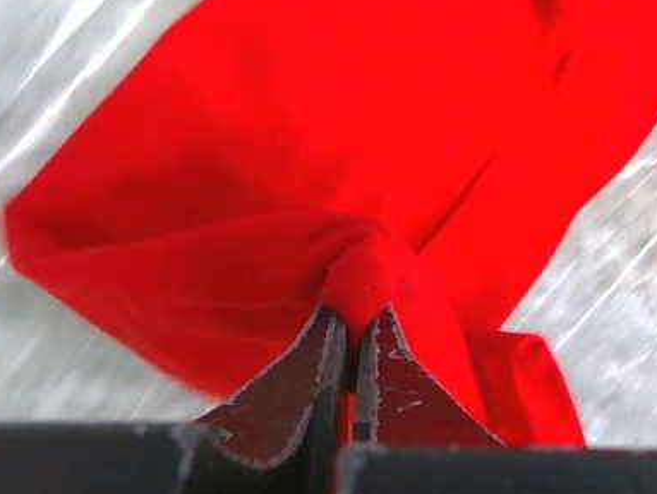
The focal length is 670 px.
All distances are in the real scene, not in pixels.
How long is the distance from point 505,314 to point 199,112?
0.598ft

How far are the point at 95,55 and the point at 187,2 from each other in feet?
0.112

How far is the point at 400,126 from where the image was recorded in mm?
266

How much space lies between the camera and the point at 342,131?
255 millimetres

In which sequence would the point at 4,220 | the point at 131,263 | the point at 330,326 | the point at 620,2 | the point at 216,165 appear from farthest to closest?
the point at 620,2 > the point at 216,165 > the point at 4,220 > the point at 131,263 > the point at 330,326

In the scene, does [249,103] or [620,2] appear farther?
[620,2]

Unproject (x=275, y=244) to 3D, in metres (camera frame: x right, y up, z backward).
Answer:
(-0.013, 0.001, -0.167)

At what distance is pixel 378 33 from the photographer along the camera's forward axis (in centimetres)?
24.9

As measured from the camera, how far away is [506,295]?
1.064 feet

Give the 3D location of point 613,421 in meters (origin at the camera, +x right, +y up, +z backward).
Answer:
(0.198, -0.121, -0.451)

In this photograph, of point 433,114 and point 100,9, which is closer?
point 100,9

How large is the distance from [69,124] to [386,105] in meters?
0.114

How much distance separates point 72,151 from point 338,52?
0.319ft

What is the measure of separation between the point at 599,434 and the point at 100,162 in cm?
37.7

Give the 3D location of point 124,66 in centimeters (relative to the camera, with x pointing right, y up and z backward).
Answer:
(-6.5, 5.8, -22.0)

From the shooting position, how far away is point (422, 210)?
28.7cm

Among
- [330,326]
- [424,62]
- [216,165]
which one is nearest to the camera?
[330,326]

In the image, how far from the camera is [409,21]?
0.831 feet

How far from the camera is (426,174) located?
0.919ft

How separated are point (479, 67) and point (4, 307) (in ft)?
0.653

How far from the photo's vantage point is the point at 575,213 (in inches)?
12.87

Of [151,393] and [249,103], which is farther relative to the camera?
[151,393]

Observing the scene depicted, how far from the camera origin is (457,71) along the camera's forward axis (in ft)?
0.886
